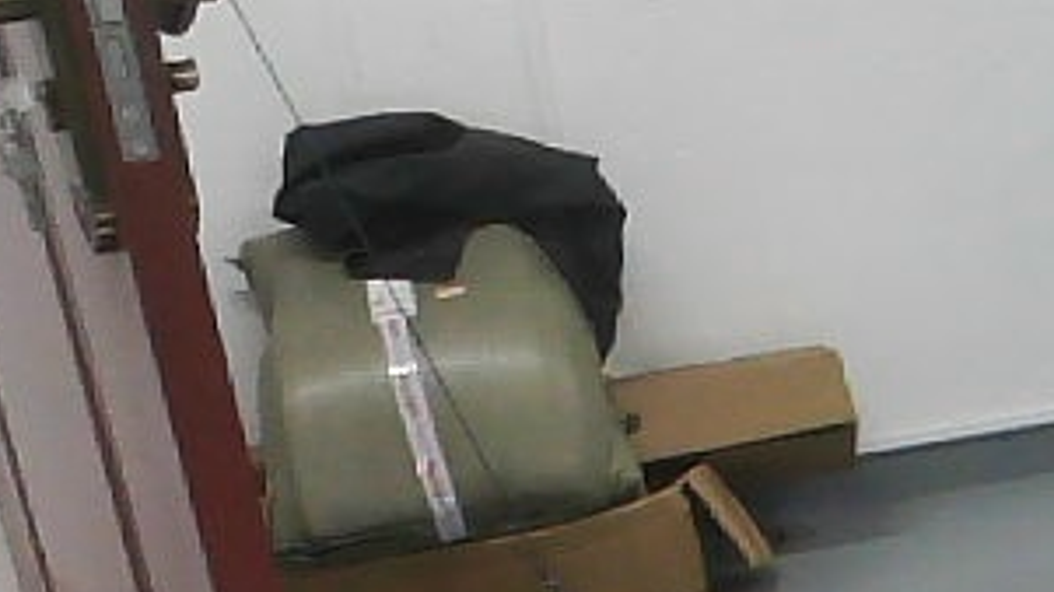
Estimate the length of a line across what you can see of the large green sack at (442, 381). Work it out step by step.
True span ≈ 56.9 cm
Endpoints: (259, 399), (597, 366)
Span in the image = sqrt((597 - 259)^2 + (399 - 366)^2) = 340 px
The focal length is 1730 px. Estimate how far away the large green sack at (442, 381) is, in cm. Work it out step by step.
Depth = focal length * true span / span in the image = 1730 * 56.9 / 340 = 289.5 cm
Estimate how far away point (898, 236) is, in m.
3.459
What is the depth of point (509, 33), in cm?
328.0
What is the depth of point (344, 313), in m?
2.996
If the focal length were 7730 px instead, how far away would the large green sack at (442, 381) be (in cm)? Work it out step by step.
Depth = focal length * true span / span in the image = 7730 * 56.9 / 340 = 1293.6 cm
